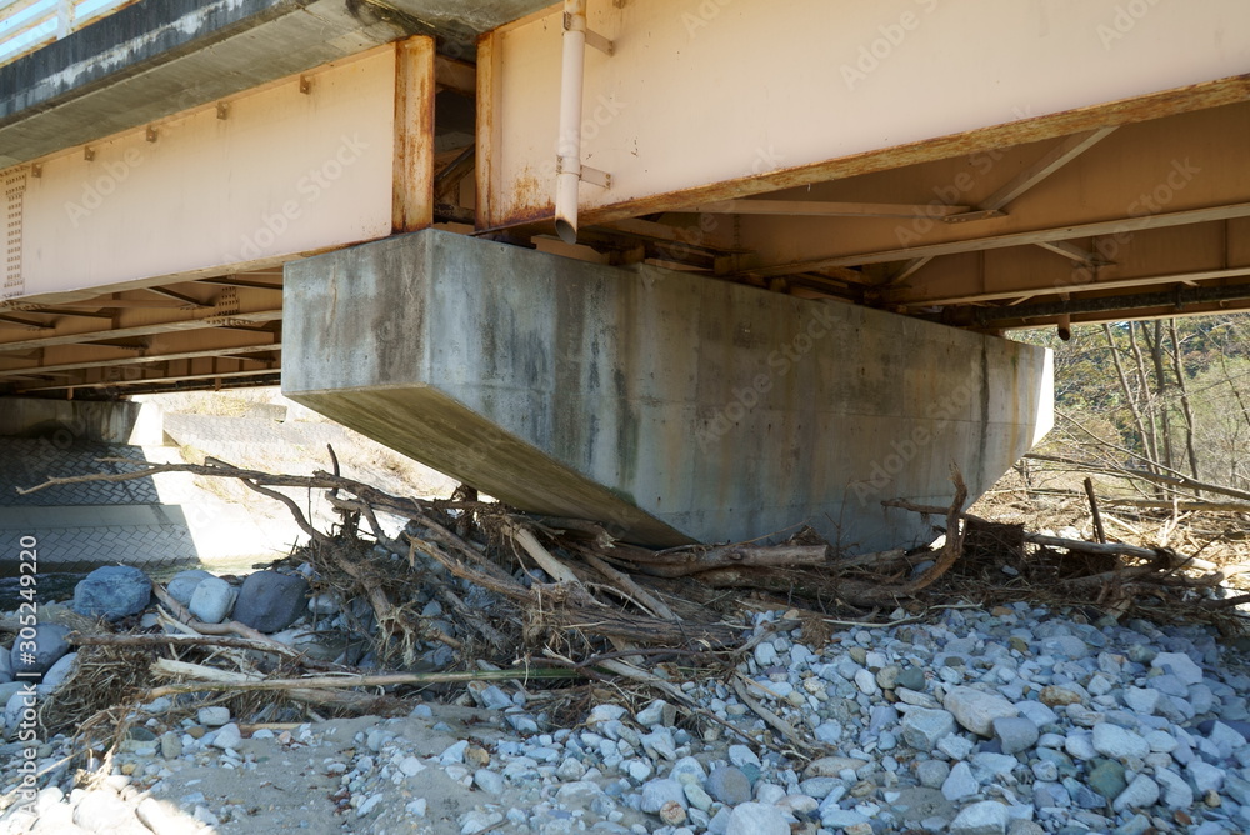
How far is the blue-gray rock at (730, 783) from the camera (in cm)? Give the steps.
Edge pixels: (704, 786), (751, 786)
Actual span: about 24.9 cm
Span in pixels = 751 - 704 = 47 px
Focal length: about 940 px
Distance = focal length * actual span / span in pixels = 940 * 24.9 / 47 = 498.0 cm
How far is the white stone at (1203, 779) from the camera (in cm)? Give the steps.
Edge pixels: (1186, 774), (1225, 774)
Actual span: about 19.2 cm
Span in pixels = 1225 - 1186 = 39 px
Distance = focal length * actual span / span in pixels = 940 * 19.2 / 39 = 462.8 cm
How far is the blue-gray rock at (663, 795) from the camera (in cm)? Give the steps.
Edge pixels: (640, 800), (686, 800)
Actual span: about 23.7 cm
Span in pixels = 686 - 640 = 46 px
Distance = focal length * actual span / span in pixels = 940 * 23.7 / 46 = 484.3 cm
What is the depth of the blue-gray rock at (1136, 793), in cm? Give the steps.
Edge pixels: (1148, 776), (1116, 812)
Actual span: about 23.2 cm
Span in pixels = sqrt((1148 - 1116)^2 + (812 - 776)^2) = 48 px
Distance = focal length * actual span / span in pixels = 940 * 23.2 / 48 = 454.3 cm
